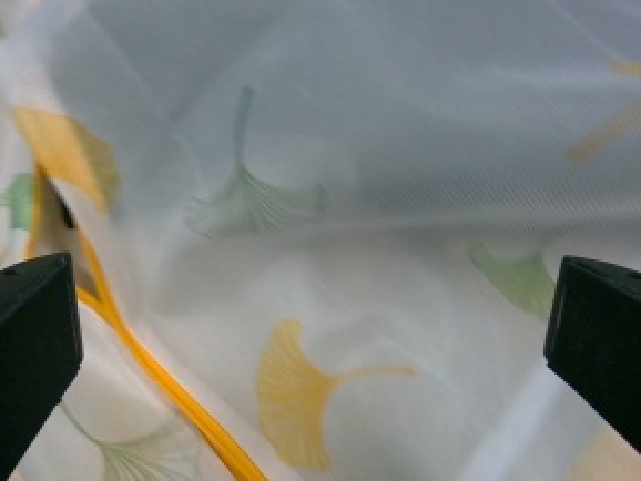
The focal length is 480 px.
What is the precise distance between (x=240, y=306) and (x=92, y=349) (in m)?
0.07

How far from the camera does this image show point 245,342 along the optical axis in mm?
203

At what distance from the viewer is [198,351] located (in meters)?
0.20

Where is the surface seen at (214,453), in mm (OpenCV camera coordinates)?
(-42, 84, 187)

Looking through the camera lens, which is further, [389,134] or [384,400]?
[389,134]

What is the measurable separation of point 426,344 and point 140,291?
0.413ft

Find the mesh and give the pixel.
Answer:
[378,196]

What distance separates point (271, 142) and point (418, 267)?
91 millimetres

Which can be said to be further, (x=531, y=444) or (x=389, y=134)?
(x=389, y=134)

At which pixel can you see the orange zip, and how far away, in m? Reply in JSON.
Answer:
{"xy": [171, 384], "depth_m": 0.196}

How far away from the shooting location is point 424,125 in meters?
0.24

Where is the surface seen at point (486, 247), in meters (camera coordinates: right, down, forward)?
(0.074, 0.003, 0.225)

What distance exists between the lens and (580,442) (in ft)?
0.64

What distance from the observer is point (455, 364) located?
0.20 meters

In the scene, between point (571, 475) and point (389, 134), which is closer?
point (571, 475)

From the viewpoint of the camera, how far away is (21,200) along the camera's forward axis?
0.22 metres

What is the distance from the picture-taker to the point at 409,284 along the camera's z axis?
0.708ft

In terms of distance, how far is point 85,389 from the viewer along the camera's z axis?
19.4 centimetres

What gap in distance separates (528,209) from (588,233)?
0.03 m
